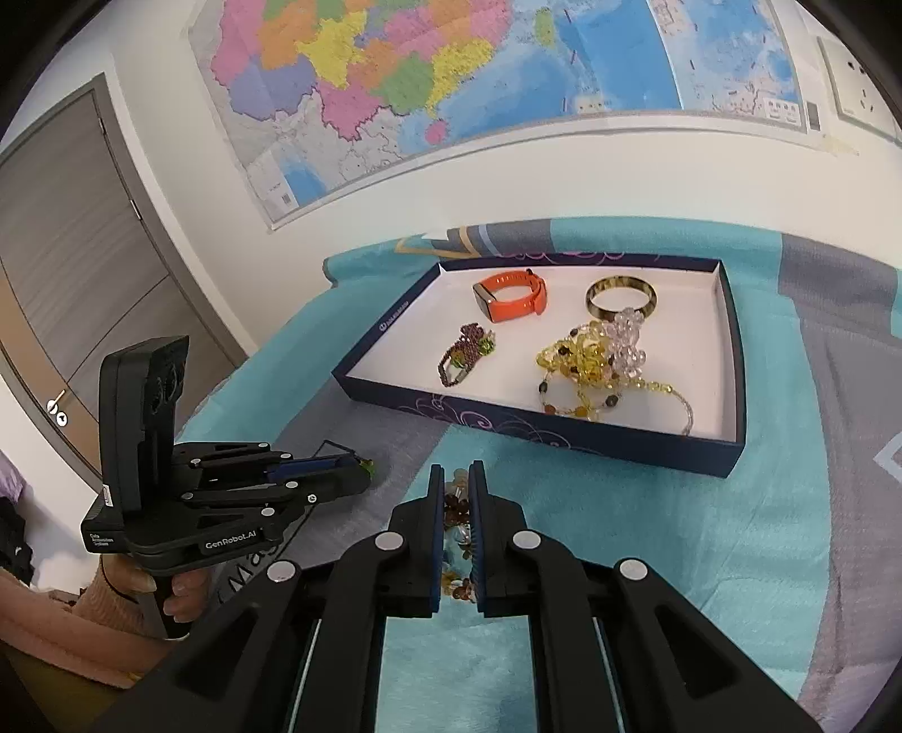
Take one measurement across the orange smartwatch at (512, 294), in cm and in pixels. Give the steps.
Actual size ≈ 6.1 cm
Edge pixels: (477, 301), (546, 288)
Size in pixels = √((546 - 477)² + (301 - 288)²) = 70 px
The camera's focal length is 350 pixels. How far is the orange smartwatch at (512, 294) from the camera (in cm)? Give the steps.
Distance = focal length · actual size / size in pixels = 350 · 6.1 / 70 = 30.5 cm
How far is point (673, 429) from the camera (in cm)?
16.8
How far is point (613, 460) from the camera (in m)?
0.17
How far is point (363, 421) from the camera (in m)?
0.27
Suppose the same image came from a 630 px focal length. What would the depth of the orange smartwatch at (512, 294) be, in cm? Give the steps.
Distance = focal length · actual size / size in pixels = 630 · 6.1 / 70 = 54.9 cm
